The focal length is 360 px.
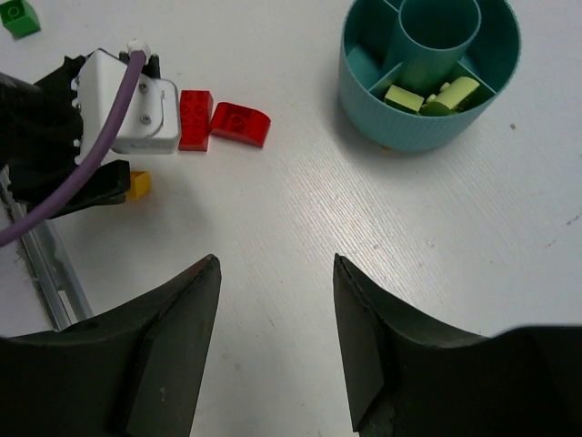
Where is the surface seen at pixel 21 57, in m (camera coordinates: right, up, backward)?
(-0.333, 0.204, -0.434)

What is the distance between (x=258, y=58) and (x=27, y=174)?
27.2 centimetres

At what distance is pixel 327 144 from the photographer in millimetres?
386

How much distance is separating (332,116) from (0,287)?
1.308 feet

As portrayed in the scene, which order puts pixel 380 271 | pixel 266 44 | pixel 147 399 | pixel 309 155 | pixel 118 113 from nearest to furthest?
pixel 147 399 < pixel 118 113 < pixel 380 271 < pixel 309 155 < pixel 266 44

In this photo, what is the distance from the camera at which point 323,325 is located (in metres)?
0.35

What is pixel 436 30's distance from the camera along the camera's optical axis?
1.053 ft

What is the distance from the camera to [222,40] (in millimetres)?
421

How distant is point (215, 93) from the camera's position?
1.336ft

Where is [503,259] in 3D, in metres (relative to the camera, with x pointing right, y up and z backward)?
(0.210, -0.035, -0.350)

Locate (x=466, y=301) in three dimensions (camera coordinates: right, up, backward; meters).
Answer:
(0.170, -0.076, -0.344)

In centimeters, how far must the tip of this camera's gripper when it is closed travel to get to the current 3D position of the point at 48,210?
12.4

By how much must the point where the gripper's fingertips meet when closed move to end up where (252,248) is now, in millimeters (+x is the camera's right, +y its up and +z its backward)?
(-34, -9, -219)

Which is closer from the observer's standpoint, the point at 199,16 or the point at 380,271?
the point at 380,271

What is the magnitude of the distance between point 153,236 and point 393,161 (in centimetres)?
26.7

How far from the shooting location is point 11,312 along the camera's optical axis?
0.37 meters

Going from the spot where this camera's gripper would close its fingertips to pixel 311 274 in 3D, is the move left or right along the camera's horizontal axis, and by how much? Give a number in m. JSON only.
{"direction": "right", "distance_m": 0.027}

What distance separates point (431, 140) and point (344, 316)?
25.9 centimetres

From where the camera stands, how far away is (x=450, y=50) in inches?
10.58

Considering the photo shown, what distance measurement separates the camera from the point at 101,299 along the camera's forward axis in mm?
368

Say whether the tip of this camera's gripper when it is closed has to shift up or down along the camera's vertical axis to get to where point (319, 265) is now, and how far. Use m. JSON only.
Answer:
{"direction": "down", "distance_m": 0.025}

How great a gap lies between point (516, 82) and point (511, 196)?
131mm

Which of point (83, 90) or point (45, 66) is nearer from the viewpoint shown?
point (83, 90)

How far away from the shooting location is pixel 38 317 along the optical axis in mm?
364

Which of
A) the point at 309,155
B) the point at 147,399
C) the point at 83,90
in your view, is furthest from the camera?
the point at 309,155

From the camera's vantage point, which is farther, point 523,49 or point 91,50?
point 91,50

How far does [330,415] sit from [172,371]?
286mm
